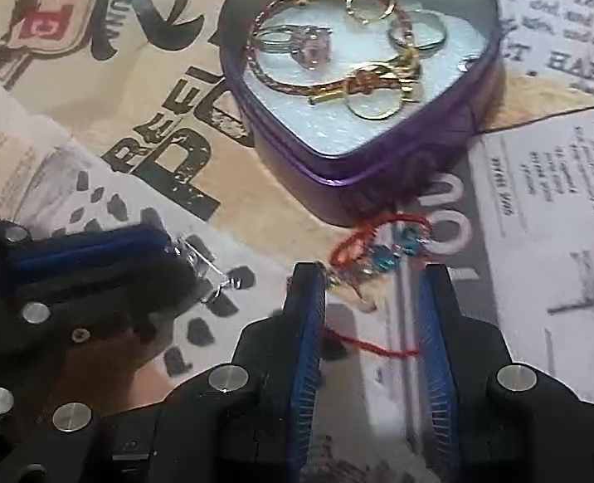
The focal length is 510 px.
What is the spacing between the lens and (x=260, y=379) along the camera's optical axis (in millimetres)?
86

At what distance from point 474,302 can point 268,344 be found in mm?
71

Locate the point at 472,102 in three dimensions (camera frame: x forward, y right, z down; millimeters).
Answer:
(153, 56, -44)

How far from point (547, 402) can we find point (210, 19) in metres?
0.218

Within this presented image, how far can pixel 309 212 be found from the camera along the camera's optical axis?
16.7 centimetres

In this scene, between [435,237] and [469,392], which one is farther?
[435,237]

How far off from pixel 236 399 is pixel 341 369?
6.2 cm

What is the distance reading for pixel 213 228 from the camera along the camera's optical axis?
16.8 cm

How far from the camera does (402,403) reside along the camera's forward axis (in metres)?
0.130

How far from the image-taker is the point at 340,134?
14.3cm

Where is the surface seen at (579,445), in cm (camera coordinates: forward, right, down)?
(6.2, 3.9, 3.2)

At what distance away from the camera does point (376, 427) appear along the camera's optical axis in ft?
0.419

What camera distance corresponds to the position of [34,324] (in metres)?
0.115

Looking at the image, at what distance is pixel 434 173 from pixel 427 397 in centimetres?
7.5

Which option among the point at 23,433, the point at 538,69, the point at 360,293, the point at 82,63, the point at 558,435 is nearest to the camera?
the point at 558,435

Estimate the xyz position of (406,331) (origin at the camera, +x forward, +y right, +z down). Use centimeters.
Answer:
(14.1, 3.0, 2.6)

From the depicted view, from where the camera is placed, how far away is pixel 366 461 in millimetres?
123

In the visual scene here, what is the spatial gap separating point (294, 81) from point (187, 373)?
98mm

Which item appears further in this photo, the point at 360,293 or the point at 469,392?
the point at 360,293

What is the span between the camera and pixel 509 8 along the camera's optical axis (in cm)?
18.8

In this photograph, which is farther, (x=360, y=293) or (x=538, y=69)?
(x=538, y=69)

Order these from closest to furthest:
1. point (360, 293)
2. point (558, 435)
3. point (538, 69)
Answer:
1. point (558, 435)
2. point (360, 293)
3. point (538, 69)

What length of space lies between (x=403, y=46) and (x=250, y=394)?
0.128 m
